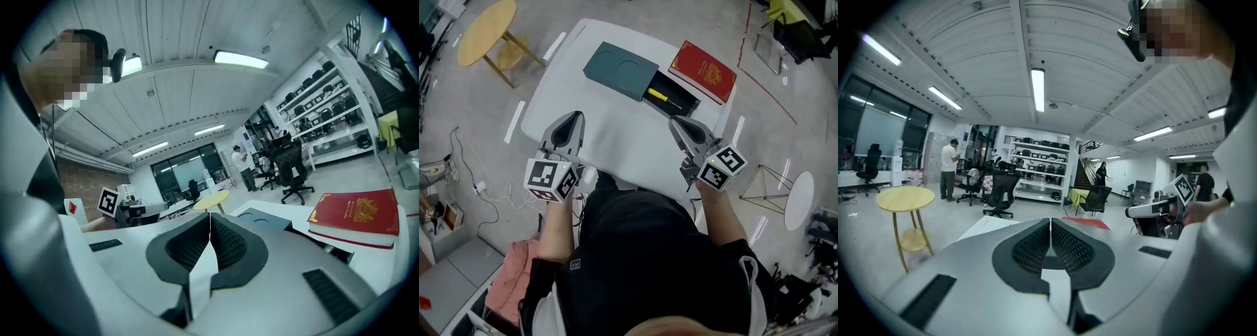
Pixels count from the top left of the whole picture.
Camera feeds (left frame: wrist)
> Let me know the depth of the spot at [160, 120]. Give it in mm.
around 2416 mm
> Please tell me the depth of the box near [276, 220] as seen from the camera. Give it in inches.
around 10.9 in
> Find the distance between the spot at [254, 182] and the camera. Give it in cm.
around 281.4 cm
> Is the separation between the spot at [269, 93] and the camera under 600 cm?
yes
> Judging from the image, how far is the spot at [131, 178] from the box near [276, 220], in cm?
around 506.6 cm
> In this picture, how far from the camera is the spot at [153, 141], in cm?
around 320.0 cm
